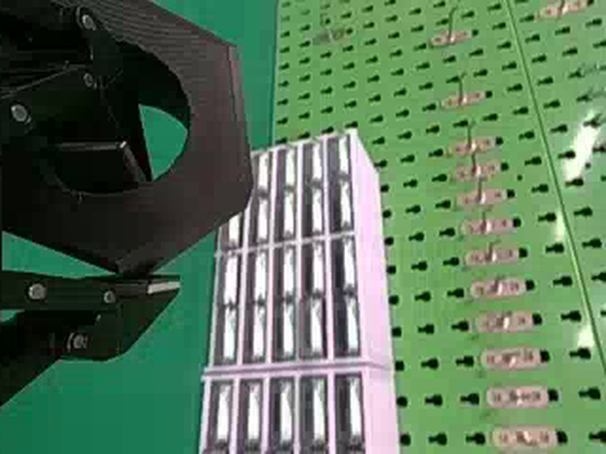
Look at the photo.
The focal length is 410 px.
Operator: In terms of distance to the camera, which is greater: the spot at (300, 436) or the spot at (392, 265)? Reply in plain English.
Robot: The spot at (392, 265) is deeper.
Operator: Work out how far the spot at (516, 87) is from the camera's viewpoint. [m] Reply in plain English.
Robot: That's 0.679 metres.
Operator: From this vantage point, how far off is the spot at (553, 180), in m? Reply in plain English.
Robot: Close to 0.593 metres.
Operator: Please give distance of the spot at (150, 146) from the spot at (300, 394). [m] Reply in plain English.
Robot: 0.351 metres or so.
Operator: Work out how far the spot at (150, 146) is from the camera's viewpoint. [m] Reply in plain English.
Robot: 0.526 metres.
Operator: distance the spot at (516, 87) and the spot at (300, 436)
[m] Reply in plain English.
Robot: I get 0.647 metres.
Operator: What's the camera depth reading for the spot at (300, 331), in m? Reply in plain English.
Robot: 0.508 metres from the camera.
